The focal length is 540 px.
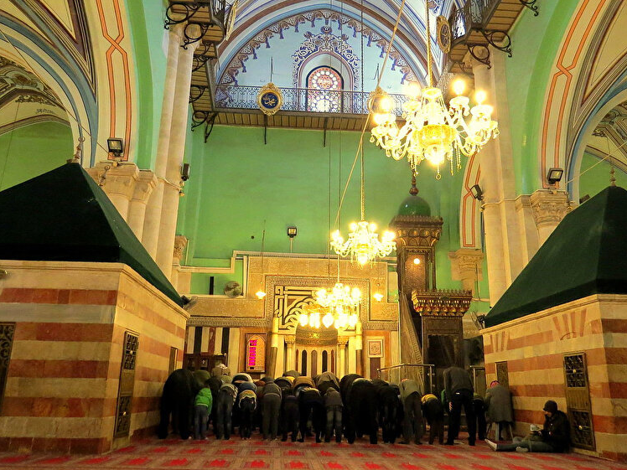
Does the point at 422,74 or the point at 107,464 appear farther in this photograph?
the point at 422,74

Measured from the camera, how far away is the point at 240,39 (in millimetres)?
15248

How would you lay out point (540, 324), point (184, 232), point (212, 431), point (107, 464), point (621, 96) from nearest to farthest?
point (107, 464) < point (540, 324) < point (212, 431) < point (621, 96) < point (184, 232)

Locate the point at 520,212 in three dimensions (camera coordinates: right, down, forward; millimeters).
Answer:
(3550, -389, 9213)

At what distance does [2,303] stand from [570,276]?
4.97 metres

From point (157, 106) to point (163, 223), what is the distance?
1990mm

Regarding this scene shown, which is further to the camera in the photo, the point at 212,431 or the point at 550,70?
the point at 550,70

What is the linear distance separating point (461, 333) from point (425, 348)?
930mm

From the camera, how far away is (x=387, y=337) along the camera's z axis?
43.6ft

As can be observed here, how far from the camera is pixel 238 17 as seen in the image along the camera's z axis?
14634 mm

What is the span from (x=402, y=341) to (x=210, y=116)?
7511 mm

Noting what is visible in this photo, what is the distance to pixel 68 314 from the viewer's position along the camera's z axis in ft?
14.7

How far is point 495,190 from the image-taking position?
9.68 meters

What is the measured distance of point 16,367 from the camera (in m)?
4.38

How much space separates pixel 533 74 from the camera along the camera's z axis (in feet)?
30.5

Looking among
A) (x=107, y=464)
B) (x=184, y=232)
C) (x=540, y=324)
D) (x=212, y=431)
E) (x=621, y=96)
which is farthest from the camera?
(x=184, y=232)

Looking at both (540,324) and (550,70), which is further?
(550,70)

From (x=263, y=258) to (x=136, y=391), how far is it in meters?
8.71

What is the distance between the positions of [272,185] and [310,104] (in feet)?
8.49

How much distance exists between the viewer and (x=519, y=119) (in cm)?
958

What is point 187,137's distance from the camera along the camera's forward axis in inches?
536

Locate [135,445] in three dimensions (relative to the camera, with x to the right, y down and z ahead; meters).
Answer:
(-1.60, 1.90, 5.00)

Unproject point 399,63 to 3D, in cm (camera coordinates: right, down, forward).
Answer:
(249, -499, 1566)
